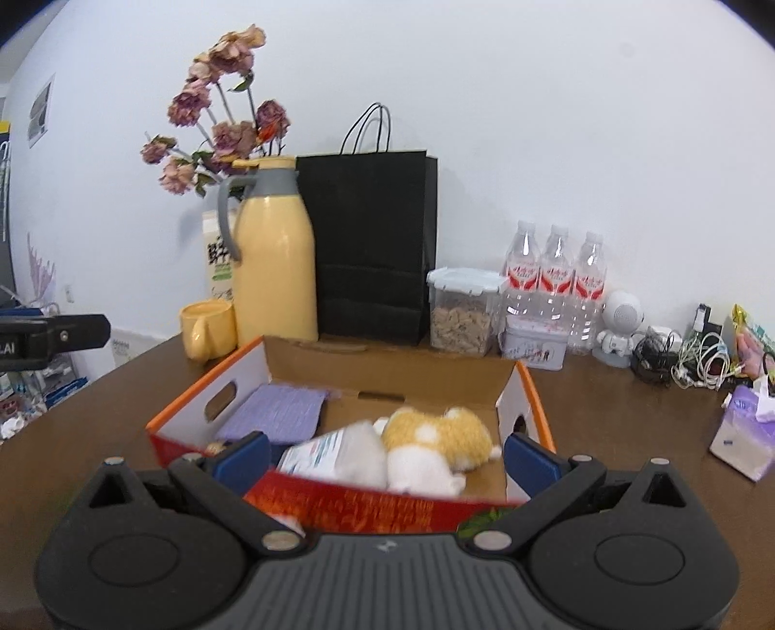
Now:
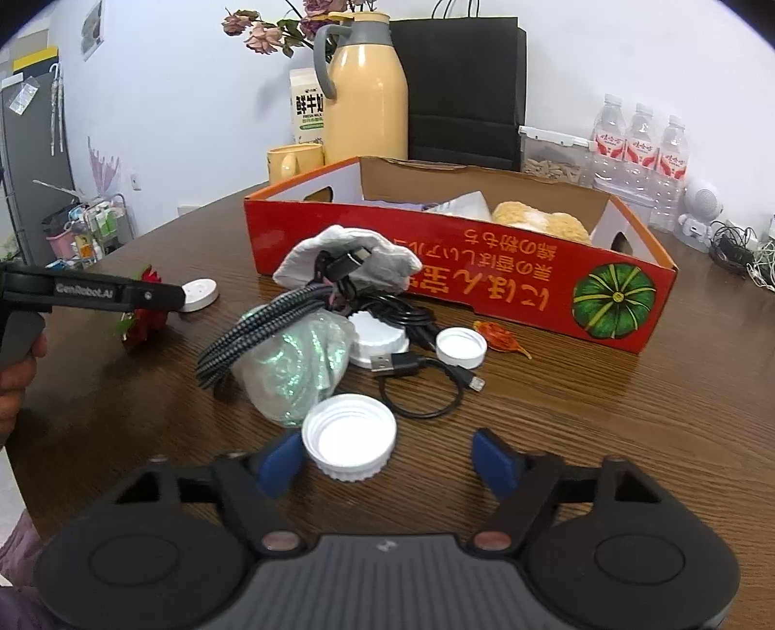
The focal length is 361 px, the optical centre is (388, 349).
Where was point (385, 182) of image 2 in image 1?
[290, 363]
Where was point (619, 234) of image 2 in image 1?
[519, 418]
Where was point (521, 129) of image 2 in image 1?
[430, 276]
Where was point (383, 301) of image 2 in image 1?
hidden
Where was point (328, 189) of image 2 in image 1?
[231, 384]
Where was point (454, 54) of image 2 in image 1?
[362, 196]
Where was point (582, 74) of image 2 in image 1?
[495, 200]
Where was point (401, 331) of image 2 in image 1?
hidden
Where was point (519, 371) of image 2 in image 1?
hidden
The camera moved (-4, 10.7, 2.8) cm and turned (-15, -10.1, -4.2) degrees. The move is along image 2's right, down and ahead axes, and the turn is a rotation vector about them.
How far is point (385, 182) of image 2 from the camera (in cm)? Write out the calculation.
Same point in image 1: (290, 363)
Lens distortion: too large to triangulate
Estimated depth ≈ 43.8 cm
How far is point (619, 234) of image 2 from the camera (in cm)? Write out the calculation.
Same point in image 1: (519, 418)
Lens distortion: too large to triangulate
Estimated depth ≈ 29.4 cm
